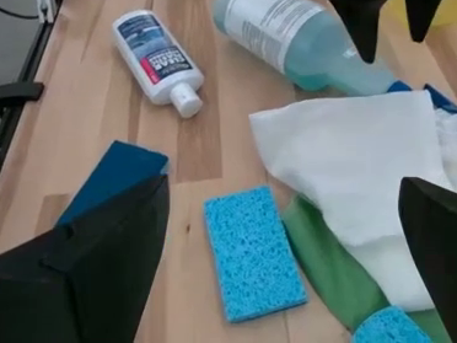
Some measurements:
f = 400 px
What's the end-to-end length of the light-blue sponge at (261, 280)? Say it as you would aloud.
Ten centimetres.
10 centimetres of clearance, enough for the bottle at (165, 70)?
Yep.
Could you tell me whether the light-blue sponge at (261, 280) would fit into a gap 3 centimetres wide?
Nope.
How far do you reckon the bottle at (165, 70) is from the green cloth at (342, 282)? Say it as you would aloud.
Twenty-eight centimetres.
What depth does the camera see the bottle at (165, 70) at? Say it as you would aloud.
Forty-five centimetres.
